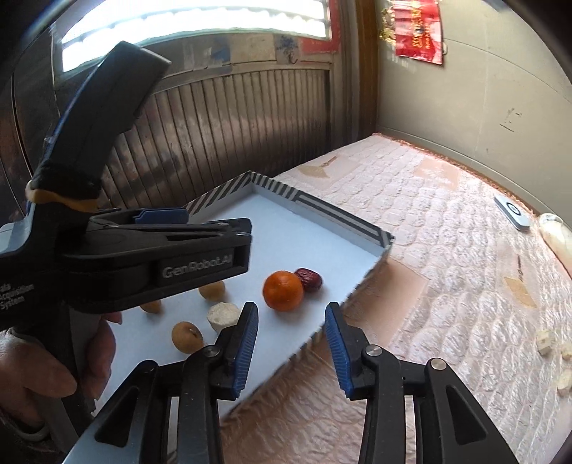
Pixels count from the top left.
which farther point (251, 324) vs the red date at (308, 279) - The red date at (308, 279)
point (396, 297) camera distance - 19 cm
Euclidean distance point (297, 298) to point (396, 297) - 10 cm
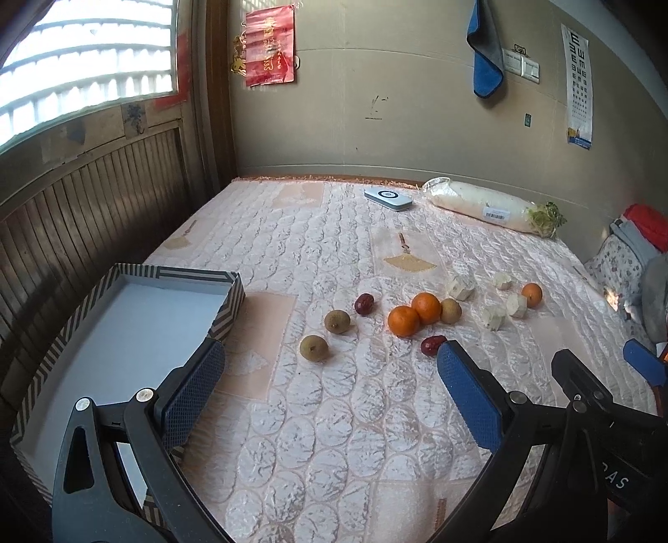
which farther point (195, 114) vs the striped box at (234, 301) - Point (195, 114)
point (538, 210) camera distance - 39 cm
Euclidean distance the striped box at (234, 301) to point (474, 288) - 29 cm
